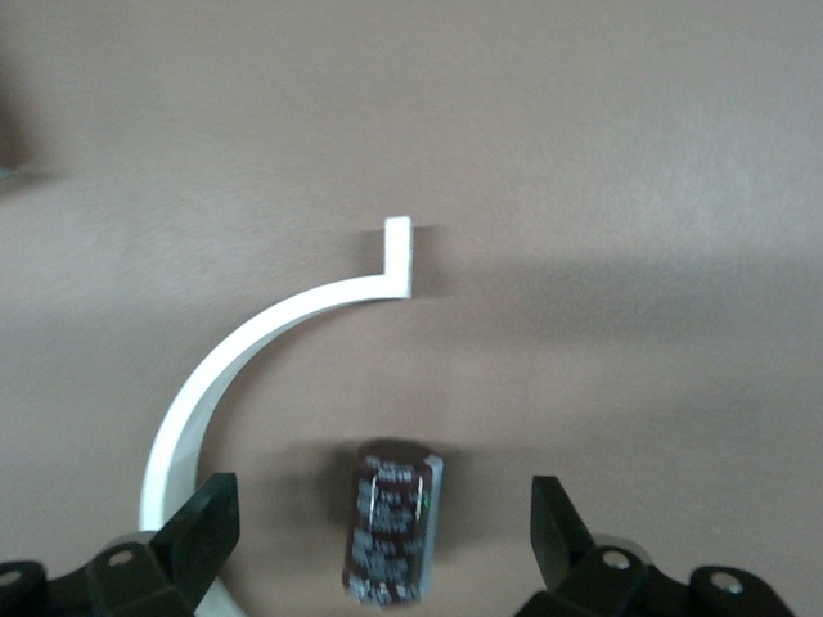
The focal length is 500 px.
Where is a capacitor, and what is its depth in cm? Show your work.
Position in the image: (392, 523)
Opposite edges: (352, 519), (435, 531)
Size in pixels = √((435 − 352)² + (531 − 519)²) = 84 px
Actual size ≈ 2.7 cm
Depth = focal length × actual size ÷ size in pixels = 500 × 2.7 ÷ 84 = 16.1 cm
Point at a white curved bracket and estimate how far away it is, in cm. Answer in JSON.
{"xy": [257, 348], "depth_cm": 17.2}
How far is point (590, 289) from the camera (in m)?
0.18
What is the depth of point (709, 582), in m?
0.10
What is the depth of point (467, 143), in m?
0.17
